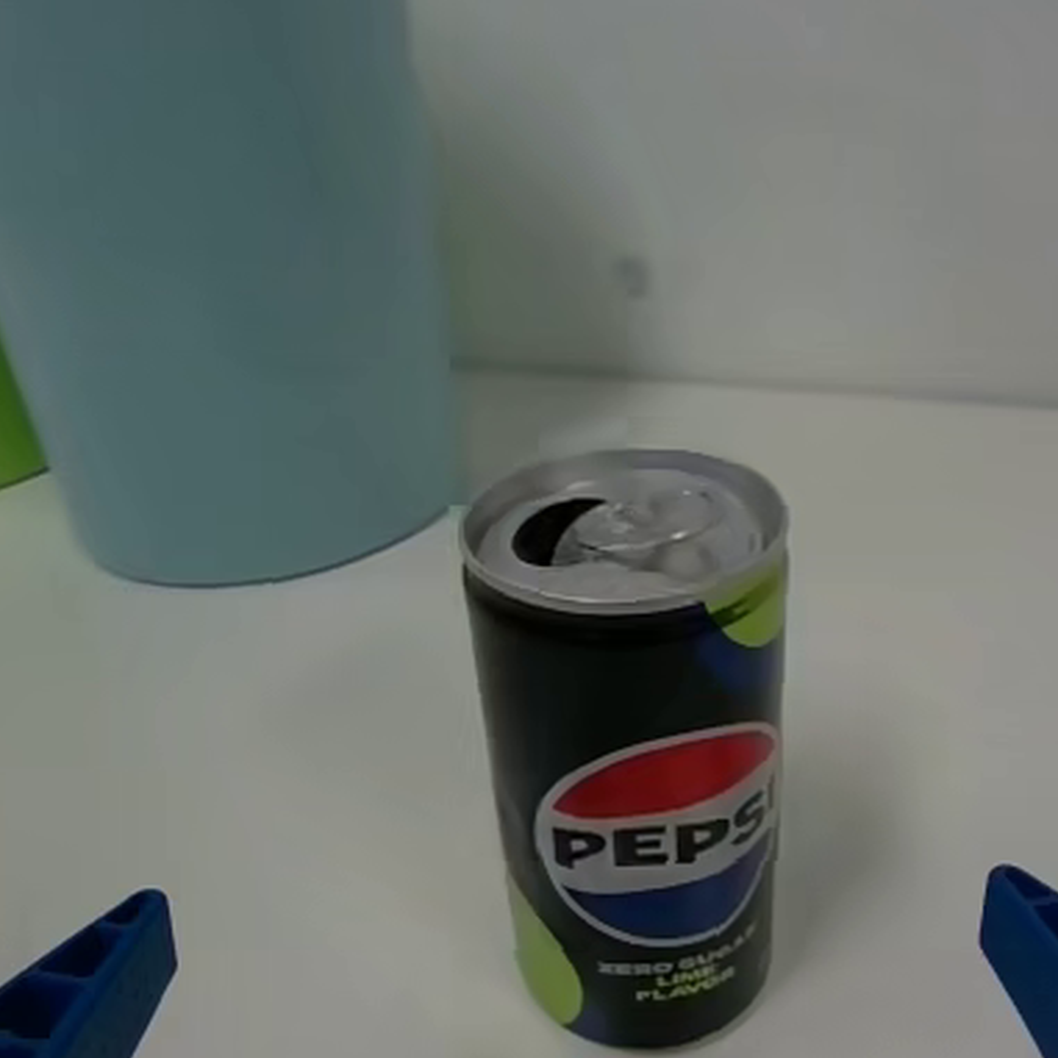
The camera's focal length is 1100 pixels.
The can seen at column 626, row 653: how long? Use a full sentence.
The estimate for the length of the can seen at column 626, row 653 is 110 mm.

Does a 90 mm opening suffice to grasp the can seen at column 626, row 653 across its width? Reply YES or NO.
YES

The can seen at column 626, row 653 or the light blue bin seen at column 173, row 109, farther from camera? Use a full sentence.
Comparing the can seen at column 626, row 653 with the light blue bin seen at column 173, row 109, the object at greater depth is the light blue bin.

